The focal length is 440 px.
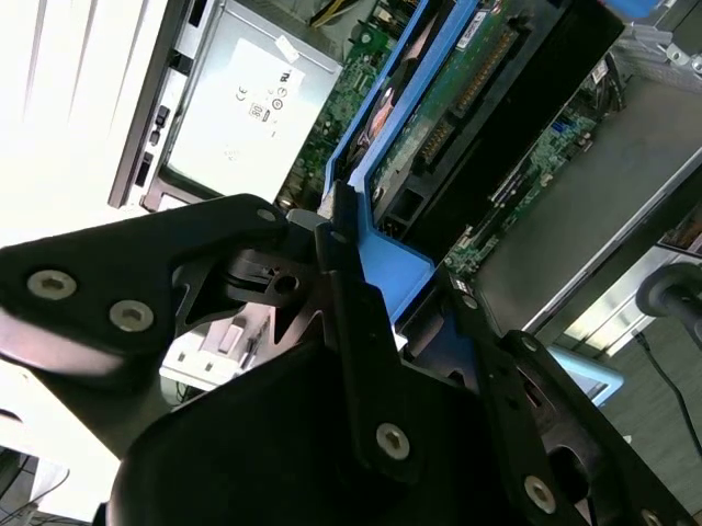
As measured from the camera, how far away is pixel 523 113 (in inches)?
4.68

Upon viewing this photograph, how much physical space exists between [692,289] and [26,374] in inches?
26.37

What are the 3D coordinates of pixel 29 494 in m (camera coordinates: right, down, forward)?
(-1.440, 1.055, 1.932)

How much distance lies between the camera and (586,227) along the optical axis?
1.178 ft

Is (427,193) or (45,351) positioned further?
(427,193)

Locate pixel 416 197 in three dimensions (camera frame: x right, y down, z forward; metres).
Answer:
(0.020, -0.019, 0.134)

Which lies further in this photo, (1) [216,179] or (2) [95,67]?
(2) [95,67]

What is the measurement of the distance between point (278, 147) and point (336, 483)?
0.258m

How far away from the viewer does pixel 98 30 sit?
390 mm

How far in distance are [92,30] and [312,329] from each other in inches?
17.08

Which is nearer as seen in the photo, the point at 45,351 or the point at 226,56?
the point at 45,351

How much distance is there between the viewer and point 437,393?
0.086 metres

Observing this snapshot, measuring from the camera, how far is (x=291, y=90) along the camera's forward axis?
272 millimetres

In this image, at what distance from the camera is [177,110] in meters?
0.270

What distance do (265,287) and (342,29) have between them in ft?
1.154

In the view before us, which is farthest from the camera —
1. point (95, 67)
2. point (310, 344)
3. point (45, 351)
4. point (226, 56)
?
point (95, 67)

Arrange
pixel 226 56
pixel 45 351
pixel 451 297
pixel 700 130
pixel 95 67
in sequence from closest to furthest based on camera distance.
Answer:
pixel 45 351 < pixel 451 297 < pixel 226 56 < pixel 700 130 < pixel 95 67

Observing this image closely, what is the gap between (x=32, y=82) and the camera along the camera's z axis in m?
0.412

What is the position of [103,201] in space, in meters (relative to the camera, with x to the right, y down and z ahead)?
(-0.169, -0.041, 0.296)

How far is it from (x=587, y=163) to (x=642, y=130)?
0.182ft

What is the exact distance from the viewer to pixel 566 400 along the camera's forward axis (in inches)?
4.02

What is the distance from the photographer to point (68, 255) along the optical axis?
0.071 m
